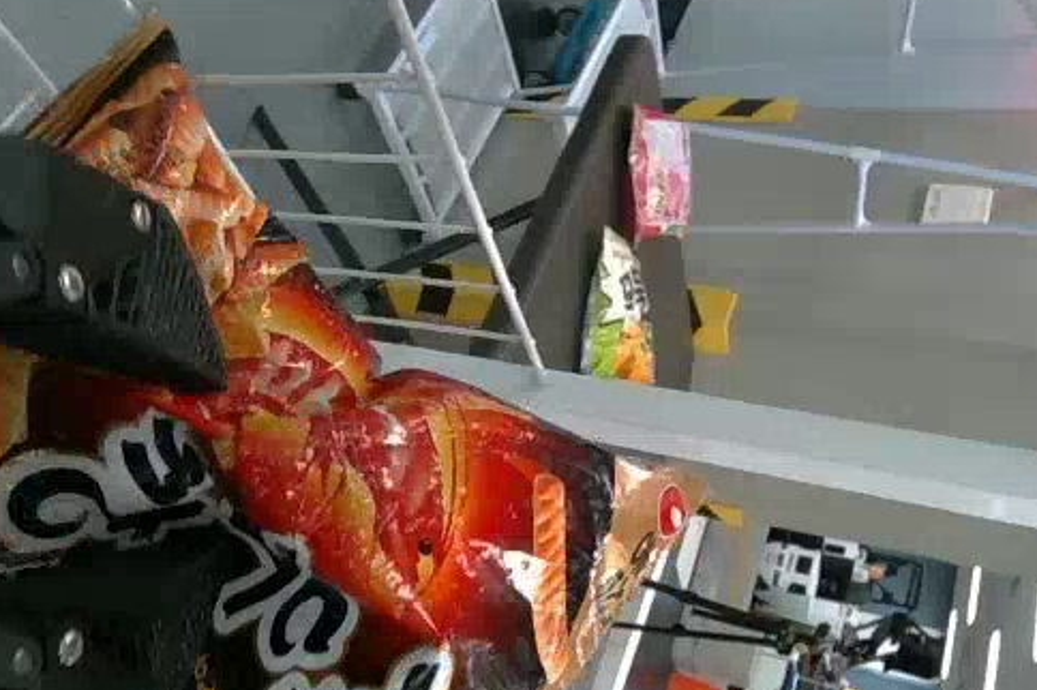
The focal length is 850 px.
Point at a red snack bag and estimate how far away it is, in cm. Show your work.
Pixel: (658, 153)
Endpoints: (659, 112), (659, 234)
Size in pixels = 234 − 112 = 122 px
True size ≈ 15.8 cm
Depth = focal length × true size ÷ size in pixels = 850 × 15.8 ÷ 122 = 110.1 cm
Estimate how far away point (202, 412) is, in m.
0.157
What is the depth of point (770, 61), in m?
2.070
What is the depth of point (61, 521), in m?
0.154
